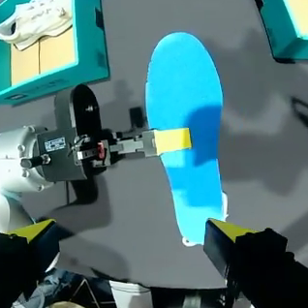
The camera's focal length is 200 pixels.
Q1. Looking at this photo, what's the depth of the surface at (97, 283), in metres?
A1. 1.556 metres

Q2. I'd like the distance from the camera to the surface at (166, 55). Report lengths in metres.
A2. 0.218 metres

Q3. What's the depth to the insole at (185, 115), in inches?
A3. 8.7 inches

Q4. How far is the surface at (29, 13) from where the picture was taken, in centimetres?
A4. 36.7 centimetres

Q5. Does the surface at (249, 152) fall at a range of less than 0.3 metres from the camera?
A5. nope

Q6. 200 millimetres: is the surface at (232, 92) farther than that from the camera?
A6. yep

